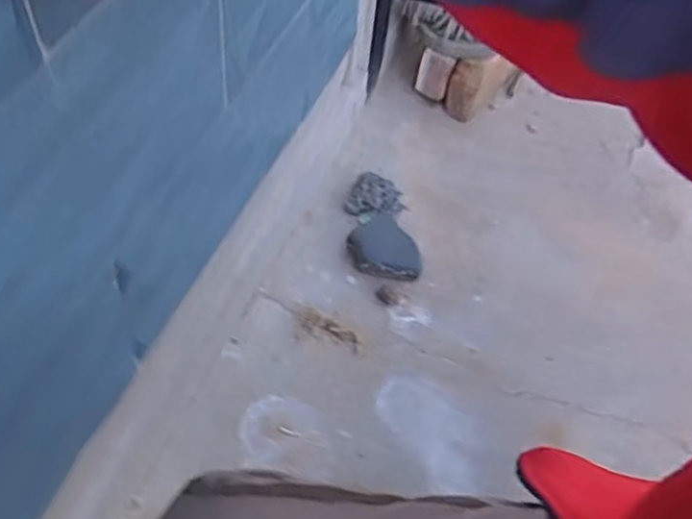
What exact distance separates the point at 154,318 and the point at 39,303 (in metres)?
0.197

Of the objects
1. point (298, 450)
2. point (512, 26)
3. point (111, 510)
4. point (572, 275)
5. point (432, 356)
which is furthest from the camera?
point (572, 275)

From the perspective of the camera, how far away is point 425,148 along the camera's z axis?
1.169m

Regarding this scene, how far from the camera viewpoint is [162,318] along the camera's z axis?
698mm

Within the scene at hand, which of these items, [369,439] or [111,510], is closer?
[111,510]

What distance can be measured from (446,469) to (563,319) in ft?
0.902

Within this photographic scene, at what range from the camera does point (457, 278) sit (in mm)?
1006

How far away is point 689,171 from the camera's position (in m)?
0.305

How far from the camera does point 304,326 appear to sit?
919 mm

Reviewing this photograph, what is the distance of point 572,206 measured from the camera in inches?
43.36

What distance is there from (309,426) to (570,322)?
0.382m

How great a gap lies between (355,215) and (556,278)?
0.970 ft

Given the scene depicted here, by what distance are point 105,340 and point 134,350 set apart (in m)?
0.060

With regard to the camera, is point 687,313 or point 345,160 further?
point 345,160

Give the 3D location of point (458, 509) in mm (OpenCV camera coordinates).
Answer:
(70, 155, 451)

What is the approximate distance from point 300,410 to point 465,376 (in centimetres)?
21.5

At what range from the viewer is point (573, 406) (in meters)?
0.912

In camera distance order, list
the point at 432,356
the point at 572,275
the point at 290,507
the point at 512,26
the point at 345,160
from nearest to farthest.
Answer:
the point at 512,26 → the point at 290,507 → the point at 432,356 → the point at 572,275 → the point at 345,160

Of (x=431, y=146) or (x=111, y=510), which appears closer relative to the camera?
(x=111, y=510)

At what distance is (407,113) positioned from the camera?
3.894ft

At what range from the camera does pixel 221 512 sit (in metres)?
0.417

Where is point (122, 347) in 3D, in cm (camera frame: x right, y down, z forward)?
(-21.0, 8.3, 67.3)

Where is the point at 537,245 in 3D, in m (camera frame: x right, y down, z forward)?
(0.278, -0.020, 1.064)
